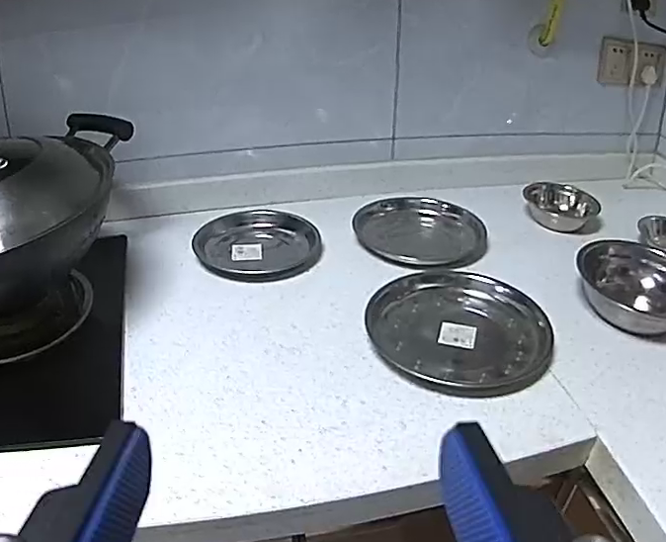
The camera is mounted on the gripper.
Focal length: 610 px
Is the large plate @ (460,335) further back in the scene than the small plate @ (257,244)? No.
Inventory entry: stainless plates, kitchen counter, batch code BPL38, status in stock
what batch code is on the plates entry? BPL38
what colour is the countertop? The countertop is white with fine speckles.
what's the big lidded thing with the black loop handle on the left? It's a wok or large cooking pot with its lid on.
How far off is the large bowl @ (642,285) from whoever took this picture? Around 78 centimeters.
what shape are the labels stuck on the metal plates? The labels are roughly rectangular.
